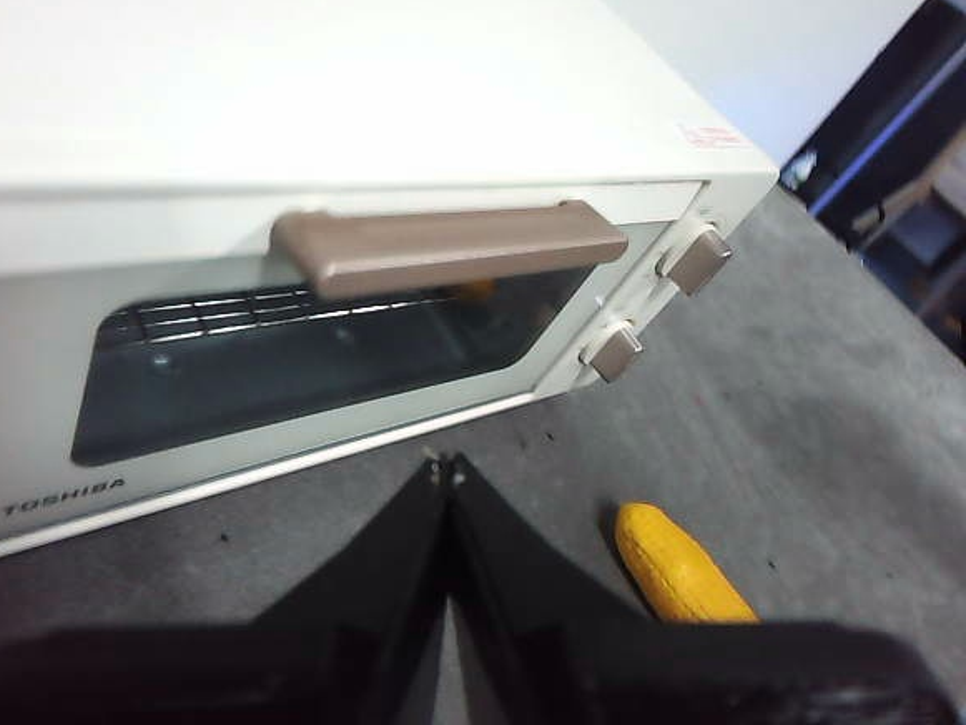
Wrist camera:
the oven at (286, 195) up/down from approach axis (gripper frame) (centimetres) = up 3
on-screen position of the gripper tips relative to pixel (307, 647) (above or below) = above
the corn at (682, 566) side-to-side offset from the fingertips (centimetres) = right 13
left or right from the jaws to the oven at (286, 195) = left
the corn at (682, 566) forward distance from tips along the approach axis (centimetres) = 22
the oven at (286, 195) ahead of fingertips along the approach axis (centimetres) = 9
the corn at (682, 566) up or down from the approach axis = down
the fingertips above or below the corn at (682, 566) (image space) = above
